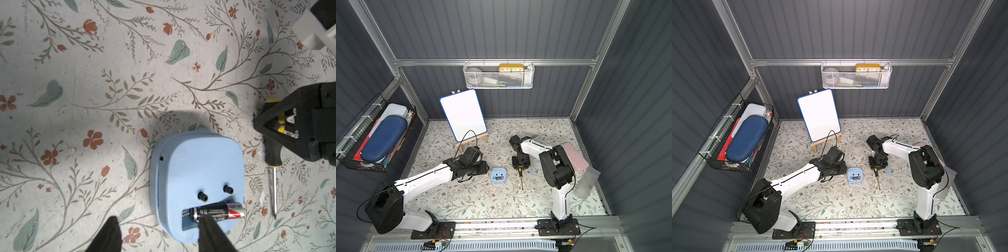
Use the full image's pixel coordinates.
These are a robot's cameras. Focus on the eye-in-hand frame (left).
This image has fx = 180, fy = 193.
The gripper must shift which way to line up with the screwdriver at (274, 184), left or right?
Right, as far as I can tell.
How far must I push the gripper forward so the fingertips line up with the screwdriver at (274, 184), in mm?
I'd say 124 mm.
